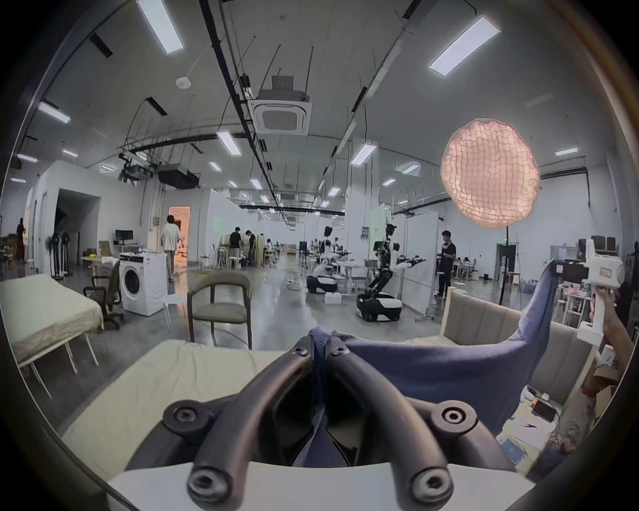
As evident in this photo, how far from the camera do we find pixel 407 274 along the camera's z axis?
3494 millimetres

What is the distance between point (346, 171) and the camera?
271.24 inches

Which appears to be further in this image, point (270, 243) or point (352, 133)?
point (270, 243)

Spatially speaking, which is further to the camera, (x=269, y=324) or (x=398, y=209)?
(x=398, y=209)

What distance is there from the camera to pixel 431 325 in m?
2.513

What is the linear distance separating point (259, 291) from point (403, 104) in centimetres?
616.9

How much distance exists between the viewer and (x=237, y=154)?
431.1 centimetres

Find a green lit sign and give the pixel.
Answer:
(506,239)

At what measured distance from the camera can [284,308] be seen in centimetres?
321.8

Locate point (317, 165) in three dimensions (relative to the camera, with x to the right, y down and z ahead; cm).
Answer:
(-10.7, -406.9, 789.6)

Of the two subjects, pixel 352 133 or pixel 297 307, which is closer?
pixel 297 307

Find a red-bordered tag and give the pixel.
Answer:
(605,273)

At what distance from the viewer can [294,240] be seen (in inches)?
310.22

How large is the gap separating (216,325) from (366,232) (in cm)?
537.9

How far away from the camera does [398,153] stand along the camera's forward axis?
6491mm

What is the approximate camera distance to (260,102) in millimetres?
2241

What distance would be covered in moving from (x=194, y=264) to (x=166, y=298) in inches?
199.02

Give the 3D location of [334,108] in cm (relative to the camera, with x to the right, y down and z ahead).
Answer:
(43.9, -437.4, 447.9)

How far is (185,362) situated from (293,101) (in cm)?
335.6
